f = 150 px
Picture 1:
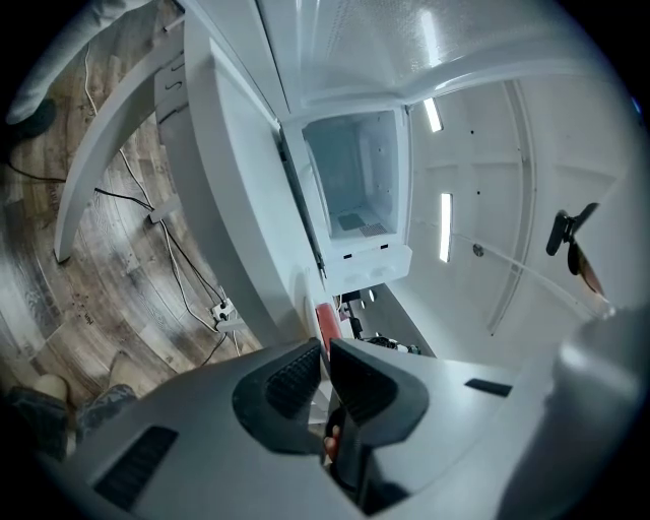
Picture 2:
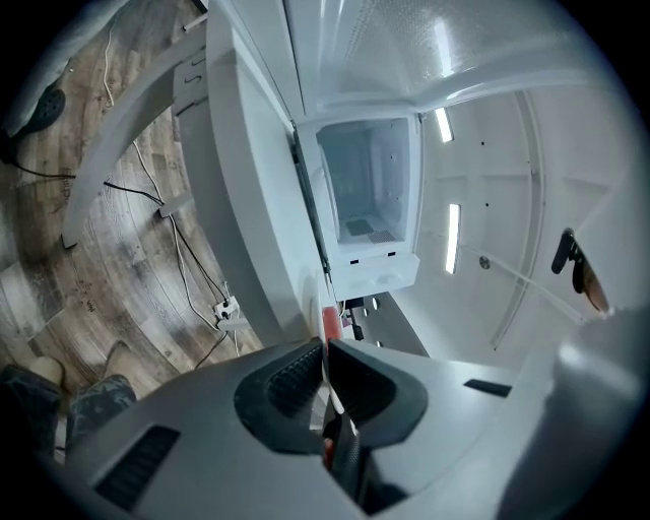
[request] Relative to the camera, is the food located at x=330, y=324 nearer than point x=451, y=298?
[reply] Yep
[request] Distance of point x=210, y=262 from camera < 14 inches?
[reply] Nope
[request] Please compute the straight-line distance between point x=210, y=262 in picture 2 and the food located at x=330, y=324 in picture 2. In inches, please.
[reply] About 38 inches
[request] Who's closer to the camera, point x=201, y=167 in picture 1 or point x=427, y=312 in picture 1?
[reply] Point x=201, y=167 in picture 1
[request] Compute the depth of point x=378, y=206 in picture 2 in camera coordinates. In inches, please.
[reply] About 20 inches
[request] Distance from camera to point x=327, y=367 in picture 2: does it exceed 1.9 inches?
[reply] Yep
